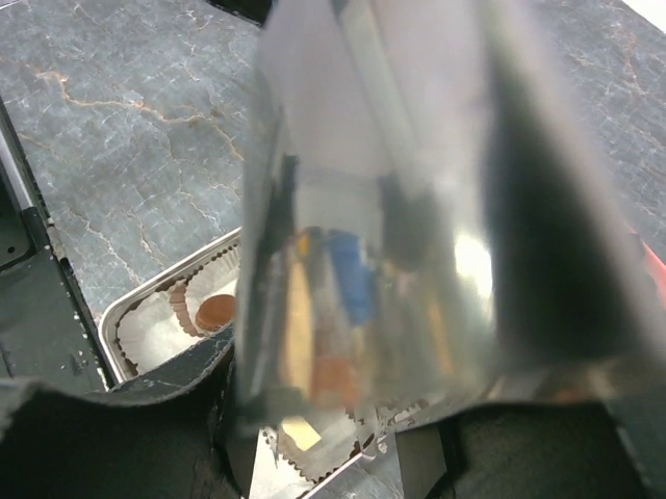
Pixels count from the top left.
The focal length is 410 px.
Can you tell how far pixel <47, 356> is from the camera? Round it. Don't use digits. Thirty-two centimetres.
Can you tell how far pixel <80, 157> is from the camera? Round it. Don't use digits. Forty centimetres.
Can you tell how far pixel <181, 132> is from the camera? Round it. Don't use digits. Forty-two centimetres.
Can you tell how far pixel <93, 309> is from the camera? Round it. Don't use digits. Thirty-four centimetres.
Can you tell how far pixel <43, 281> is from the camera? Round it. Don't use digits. Thirty-five centimetres.
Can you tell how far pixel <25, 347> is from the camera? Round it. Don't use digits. Thirty-three centimetres.
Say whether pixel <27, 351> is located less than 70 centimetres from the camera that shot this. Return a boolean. True
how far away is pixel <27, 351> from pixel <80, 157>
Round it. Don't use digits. Nineteen centimetres.
